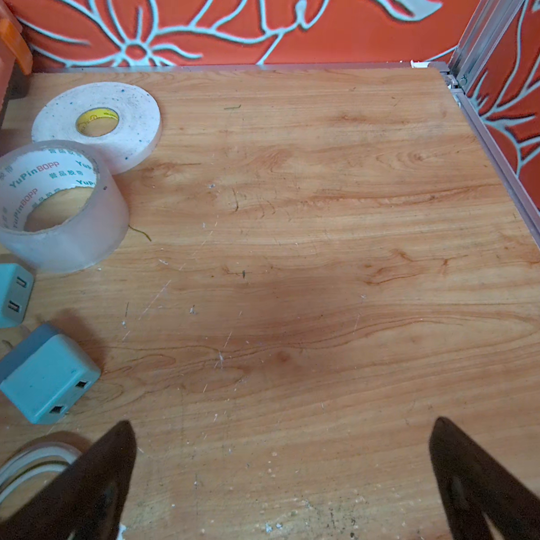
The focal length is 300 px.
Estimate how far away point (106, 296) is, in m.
0.245
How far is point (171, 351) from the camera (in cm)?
23.0
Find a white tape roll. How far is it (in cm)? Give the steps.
Location: (137, 135)
Edges: (52, 99), (157, 143)
Size in pixels = √((157 - 52)² + (143 - 99)²) = 114 px
Real size ≈ 12.7 cm
Depth = focal length × real size / size in pixels = 300 × 12.7 / 114 = 33.4 cm
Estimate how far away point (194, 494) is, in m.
0.192
